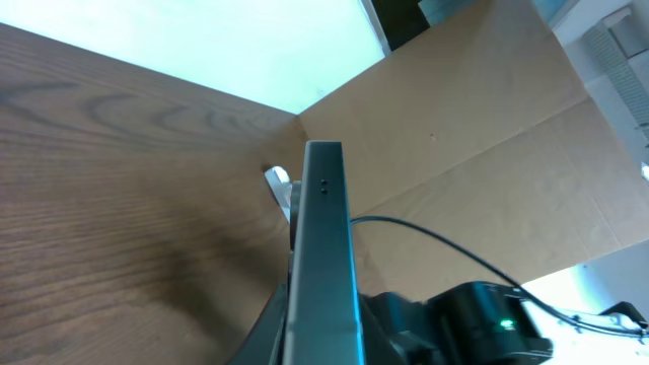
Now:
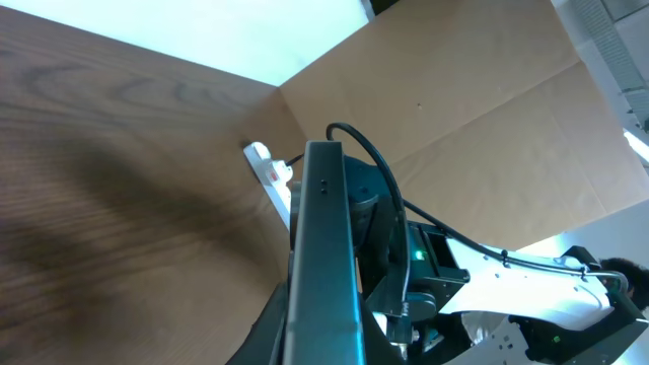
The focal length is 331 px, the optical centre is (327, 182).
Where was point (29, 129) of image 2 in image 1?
[88, 149]
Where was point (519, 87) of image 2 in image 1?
[530, 121]
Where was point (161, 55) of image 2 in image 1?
[195, 85]
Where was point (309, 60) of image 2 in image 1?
[328, 91]
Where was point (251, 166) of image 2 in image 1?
[271, 189]
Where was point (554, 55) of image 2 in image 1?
[563, 91]
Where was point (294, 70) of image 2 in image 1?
[313, 100]
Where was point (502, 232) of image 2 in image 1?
[514, 262]
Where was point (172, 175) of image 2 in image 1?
[202, 195]
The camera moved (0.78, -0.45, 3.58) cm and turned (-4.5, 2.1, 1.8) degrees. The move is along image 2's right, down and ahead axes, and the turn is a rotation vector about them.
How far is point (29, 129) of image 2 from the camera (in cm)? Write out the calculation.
Match in image 1: (88, 149)
Lens distortion: small
Corrected for the turn = (88, 149) rotated by (4.5, -2.1, -1.8) degrees = (65, 129)
Shift in x = 65 − 29 = 36 px
Pixels from centre = 65 − 327 = -262 px
Depth = (focal length × move right − pixels from centre × move ahead) / shift = (331 × 0.78 − (-262) × 3.58) / 36 = (258.18 − (-937.96)) / 36 = 1196.14 / 36 = 33.2 cm
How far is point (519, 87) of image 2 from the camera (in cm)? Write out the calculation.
Match in image 1: (530, 121)
Lens distortion: small
Corrected for the turn = (530, 121) rotated by (4.5, -2.1, -1.8) degrees = (515, 89)
Shift in x = 515 − 519 = -4 px, too small to triangulate
Estimated depth ≈ 92.3 cm
